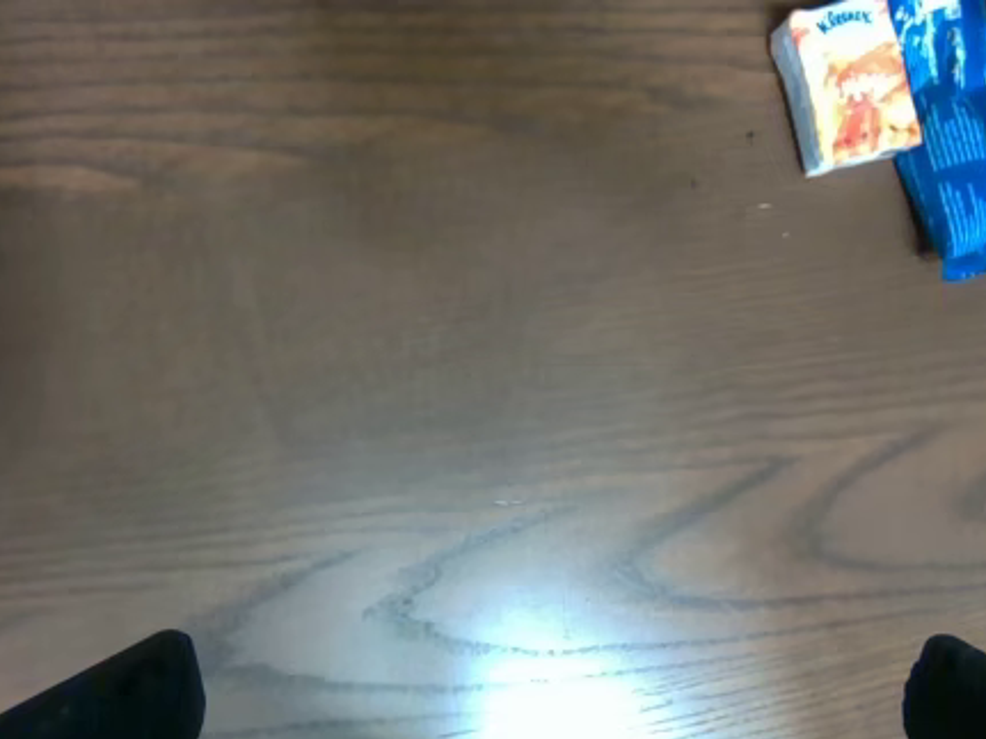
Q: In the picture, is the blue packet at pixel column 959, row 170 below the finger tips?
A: No.
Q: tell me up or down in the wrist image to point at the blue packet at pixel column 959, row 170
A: Up.
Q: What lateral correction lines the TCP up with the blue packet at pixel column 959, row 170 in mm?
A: 203 millimetres to the right.
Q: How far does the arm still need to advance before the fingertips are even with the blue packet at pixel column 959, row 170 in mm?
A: 310 millimetres.
